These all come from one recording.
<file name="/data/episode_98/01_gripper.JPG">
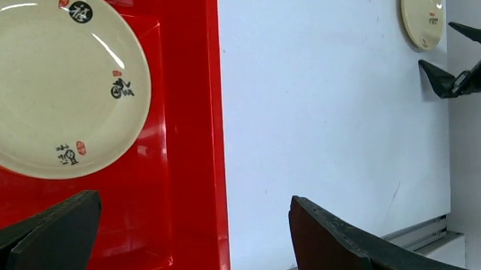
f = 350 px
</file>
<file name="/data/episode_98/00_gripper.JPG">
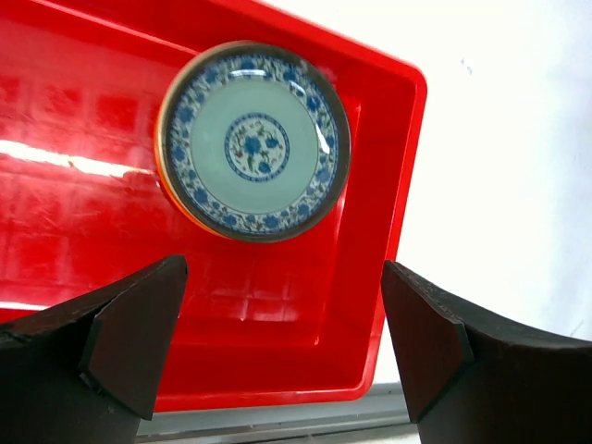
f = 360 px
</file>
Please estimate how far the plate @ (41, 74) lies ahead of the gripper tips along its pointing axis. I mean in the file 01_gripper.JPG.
Looking down the gripper's axis, the fingertips are behind the plate @ (41, 74) by 13.7 cm.
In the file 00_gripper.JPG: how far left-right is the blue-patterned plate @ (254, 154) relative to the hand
To be in line with the blue-patterned plate @ (254, 154), the fingertips should slide 2.8 cm left.
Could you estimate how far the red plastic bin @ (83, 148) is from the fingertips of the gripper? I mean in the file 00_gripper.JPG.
The red plastic bin @ (83, 148) is located 21.5 cm from the end effector's fingertips.
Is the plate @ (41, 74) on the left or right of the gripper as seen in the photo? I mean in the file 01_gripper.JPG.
In the photo, the plate @ (41, 74) is found to the left of the gripper.
